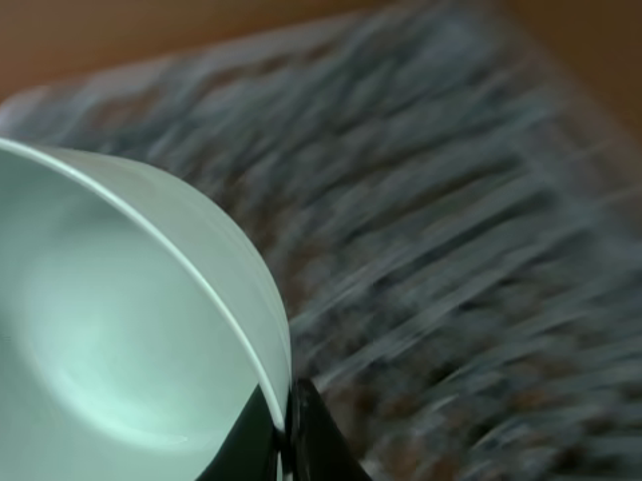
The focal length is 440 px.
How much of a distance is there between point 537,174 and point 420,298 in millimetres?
207

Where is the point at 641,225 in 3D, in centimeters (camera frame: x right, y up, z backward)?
(32.2, 1.6, -46.4)

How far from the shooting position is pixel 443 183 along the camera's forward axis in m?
0.45

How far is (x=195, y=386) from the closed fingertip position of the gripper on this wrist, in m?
0.05

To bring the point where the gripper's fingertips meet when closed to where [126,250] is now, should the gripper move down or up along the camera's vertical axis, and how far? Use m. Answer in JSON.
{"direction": "up", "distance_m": 0.031}

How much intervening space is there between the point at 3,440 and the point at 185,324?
0.07 metres

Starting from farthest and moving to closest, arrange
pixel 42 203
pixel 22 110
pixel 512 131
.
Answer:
pixel 512 131 > pixel 22 110 > pixel 42 203

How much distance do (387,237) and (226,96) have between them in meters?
0.20

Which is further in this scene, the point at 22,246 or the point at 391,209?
the point at 391,209

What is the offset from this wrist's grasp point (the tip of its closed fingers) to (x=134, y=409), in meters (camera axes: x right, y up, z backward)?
(-0.055, -0.023, -0.047)

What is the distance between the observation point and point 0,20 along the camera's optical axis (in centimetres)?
39.1

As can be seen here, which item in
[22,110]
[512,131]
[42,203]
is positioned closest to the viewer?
[42,203]

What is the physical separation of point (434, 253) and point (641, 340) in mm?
196

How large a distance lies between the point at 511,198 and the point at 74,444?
42.8cm

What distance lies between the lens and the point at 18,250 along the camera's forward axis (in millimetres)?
128

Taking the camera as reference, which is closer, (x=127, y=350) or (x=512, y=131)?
(x=127, y=350)

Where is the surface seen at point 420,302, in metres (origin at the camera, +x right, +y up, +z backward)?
(0.082, -0.052, -0.371)

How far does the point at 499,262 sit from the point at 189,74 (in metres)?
0.39

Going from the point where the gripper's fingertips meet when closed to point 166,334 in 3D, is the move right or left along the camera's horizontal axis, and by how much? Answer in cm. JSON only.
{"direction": "left", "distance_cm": 4.1}

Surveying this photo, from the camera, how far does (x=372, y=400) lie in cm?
32.9

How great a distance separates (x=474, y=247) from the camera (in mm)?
410

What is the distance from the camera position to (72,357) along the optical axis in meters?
0.14

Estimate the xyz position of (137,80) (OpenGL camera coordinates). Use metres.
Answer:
(-0.209, 0.181, -0.473)

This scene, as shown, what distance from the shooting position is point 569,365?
0.37 metres

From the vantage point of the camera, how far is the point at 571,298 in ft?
1.33

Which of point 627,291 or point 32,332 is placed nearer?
point 32,332

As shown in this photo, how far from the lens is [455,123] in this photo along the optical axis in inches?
19.45
